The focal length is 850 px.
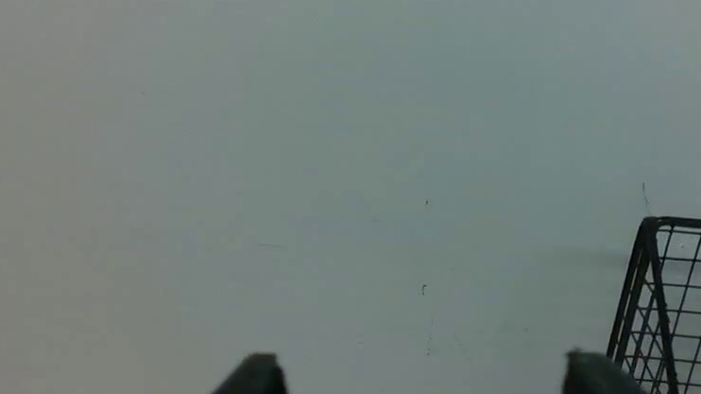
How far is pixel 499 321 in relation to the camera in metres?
0.448

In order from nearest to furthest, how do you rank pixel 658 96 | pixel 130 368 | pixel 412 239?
pixel 658 96 < pixel 412 239 < pixel 130 368

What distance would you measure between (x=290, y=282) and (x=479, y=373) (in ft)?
0.379

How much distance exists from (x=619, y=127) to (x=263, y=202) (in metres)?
0.177

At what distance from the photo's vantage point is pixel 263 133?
1.349ft

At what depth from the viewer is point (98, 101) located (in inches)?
16.12

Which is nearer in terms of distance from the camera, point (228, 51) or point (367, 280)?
point (228, 51)

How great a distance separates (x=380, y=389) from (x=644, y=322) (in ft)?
0.529

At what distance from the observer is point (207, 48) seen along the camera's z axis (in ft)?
1.294

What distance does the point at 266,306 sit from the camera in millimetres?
454

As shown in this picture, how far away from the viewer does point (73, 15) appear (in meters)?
0.392

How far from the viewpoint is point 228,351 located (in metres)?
0.468

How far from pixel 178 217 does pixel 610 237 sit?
0.218 m

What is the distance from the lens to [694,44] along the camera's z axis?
37.9 cm

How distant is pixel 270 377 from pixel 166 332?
0.373 m

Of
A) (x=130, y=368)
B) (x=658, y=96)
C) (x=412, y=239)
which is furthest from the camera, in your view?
(x=130, y=368)

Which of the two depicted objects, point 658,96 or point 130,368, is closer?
point 658,96

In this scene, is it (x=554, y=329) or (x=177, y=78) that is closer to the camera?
(x=177, y=78)

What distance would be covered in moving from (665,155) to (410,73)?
130 mm

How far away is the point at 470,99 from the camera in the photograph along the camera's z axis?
0.397 metres

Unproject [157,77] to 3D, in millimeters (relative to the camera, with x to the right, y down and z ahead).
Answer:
(-89, -55, 402)

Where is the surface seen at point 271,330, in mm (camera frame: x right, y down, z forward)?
(-42, 71, 459)

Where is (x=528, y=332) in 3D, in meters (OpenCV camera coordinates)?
(0.095, 0.072, 0.449)
